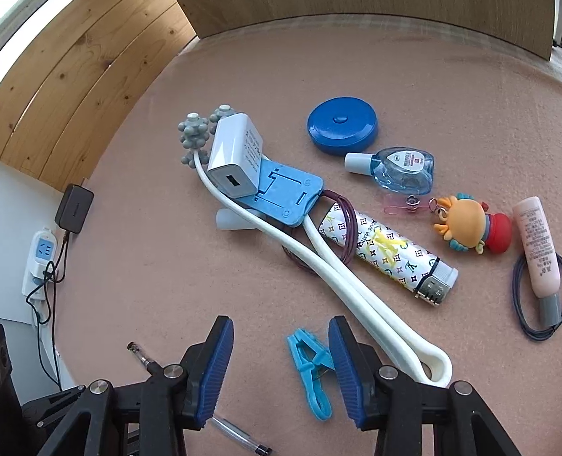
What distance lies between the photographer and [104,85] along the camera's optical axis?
12.31 inches

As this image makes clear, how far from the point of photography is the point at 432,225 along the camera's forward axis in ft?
0.429

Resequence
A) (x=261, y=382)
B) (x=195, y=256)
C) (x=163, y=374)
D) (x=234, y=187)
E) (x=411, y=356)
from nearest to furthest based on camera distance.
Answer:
(x=163, y=374)
(x=411, y=356)
(x=261, y=382)
(x=234, y=187)
(x=195, y=256)

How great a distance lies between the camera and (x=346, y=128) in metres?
0.160

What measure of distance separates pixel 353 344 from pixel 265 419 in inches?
3.57

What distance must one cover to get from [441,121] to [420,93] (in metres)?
0.033

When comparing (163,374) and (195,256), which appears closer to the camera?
(163,374)

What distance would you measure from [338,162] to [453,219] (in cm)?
8.4

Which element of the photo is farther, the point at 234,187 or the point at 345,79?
the point at 345,79

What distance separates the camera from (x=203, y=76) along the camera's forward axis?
0.295m

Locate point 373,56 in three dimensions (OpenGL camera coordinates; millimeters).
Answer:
(86, 165, -196)

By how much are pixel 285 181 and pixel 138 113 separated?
32.7 centimetres

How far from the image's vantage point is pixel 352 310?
0.402ft

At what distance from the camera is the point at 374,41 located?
20.4 cm

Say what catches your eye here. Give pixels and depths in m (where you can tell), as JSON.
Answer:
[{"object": "light blue clip", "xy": [310, 367], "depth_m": 0.119}, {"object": "white massager", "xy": [346, 283], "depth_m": 0.125}, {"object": "pen", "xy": [240, 434], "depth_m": 0.125}, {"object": "power strip", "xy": [39, 267]}]

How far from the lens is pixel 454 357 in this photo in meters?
0.101

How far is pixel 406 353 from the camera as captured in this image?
0.324 ft

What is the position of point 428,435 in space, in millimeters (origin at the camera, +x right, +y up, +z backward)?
(81, -109, -89)
